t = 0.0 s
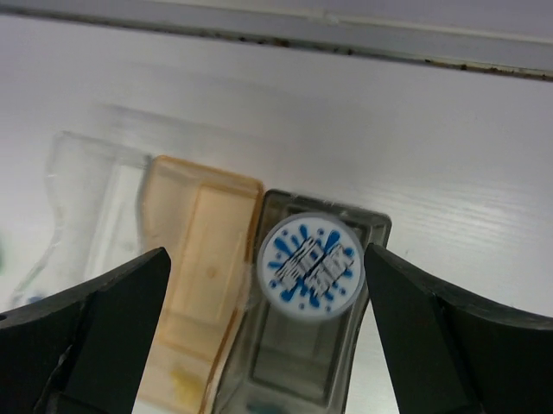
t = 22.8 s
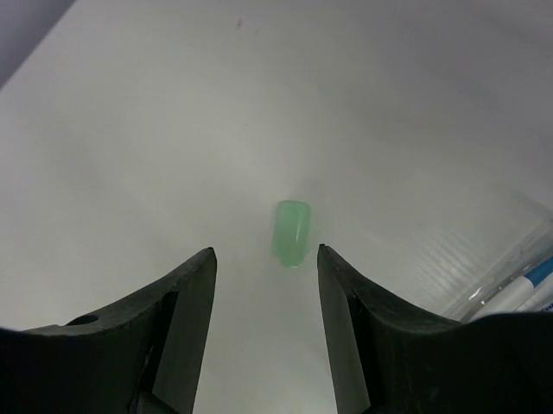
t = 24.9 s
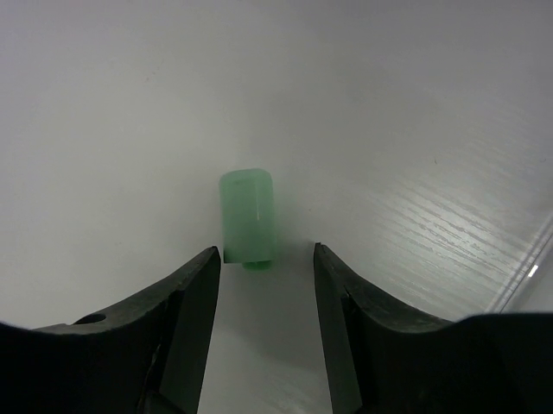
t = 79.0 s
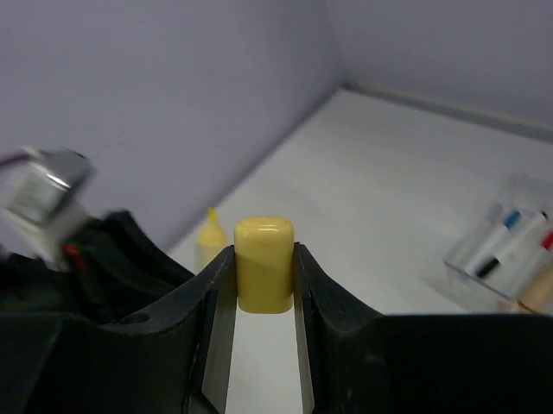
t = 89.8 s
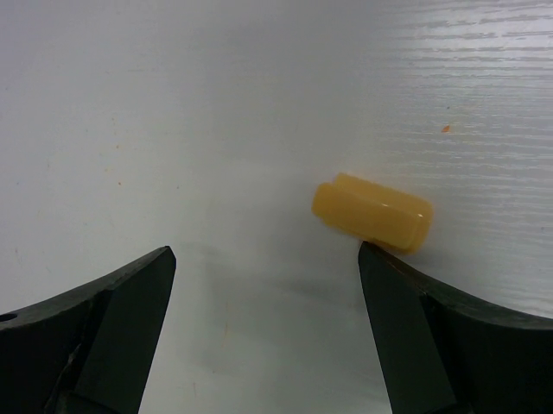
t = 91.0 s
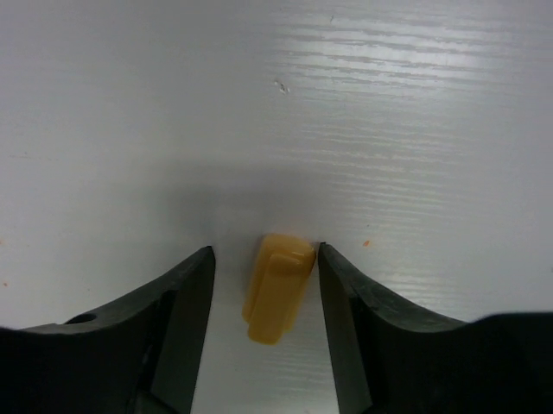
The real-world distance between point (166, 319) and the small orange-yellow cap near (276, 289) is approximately 6.8cm.
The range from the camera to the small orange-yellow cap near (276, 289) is 14.6cm.
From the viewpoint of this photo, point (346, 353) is 8.7cm away.
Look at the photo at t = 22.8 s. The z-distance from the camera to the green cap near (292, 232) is 24.1cm.
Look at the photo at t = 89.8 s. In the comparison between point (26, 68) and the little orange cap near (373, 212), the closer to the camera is the little orange cap near (373, 212).
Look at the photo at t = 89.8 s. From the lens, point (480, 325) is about 6.3cm away.
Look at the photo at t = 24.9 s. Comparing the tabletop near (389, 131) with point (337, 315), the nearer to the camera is point (337, 315).
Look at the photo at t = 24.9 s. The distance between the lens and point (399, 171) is 14.8cm.
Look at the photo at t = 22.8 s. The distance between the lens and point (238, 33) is 28.8cm.
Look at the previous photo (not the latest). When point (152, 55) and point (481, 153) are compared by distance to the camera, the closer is point (481, 153).
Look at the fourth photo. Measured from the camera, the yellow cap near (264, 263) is 13.5cm away.
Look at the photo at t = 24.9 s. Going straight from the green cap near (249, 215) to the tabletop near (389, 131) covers 7.2cm.
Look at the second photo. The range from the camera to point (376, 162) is 23.6cm.
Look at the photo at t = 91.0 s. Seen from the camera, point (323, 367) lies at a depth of 16.3cm.
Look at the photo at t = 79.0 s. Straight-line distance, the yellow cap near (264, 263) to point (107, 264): 15.4cm.
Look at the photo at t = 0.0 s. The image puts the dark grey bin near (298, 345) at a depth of 26.9cm.
